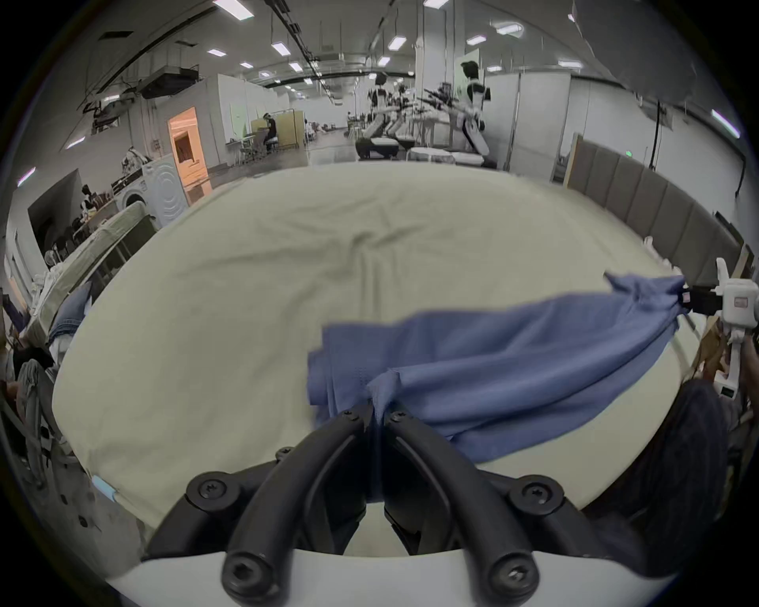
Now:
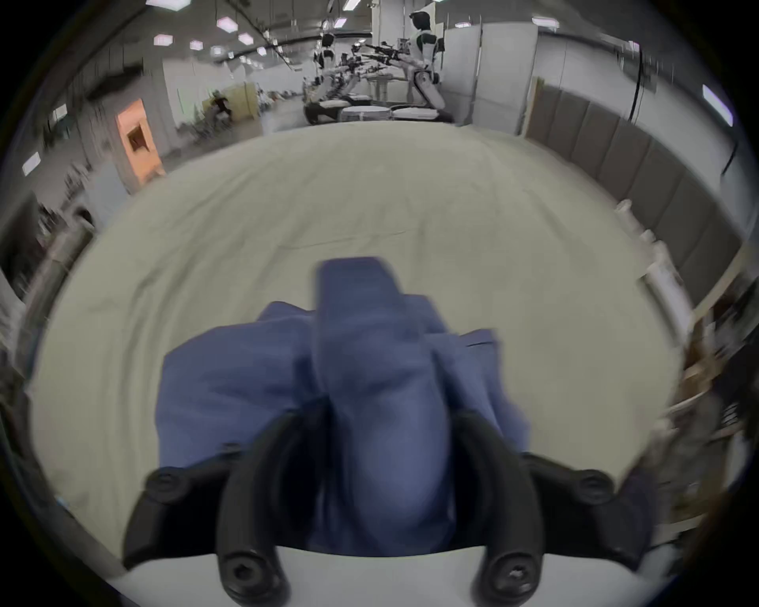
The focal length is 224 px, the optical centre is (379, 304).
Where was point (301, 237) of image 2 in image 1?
[481, 236]
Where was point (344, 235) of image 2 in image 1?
[507, 239]
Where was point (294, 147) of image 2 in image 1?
[408, 176]
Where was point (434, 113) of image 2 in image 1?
[480, 158]
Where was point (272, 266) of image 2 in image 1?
[475, 248]
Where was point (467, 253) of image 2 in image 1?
[571, 258]
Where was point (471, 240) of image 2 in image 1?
[570, 252]
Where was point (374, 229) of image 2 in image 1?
[521, 239]
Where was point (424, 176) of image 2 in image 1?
[526, 212]
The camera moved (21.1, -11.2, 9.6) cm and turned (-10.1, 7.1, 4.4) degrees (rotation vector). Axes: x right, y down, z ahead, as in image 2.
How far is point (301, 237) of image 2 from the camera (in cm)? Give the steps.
Same point in image 1: (481, 236)
Lens distortion: too large to triangulate
Depth by eye ≈ 24.4 cm
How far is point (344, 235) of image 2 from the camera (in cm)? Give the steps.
Same point in image 1: (507, 239)
Lens distortion: too large to triangulate
Depth by eye ≈ 24.7 cm
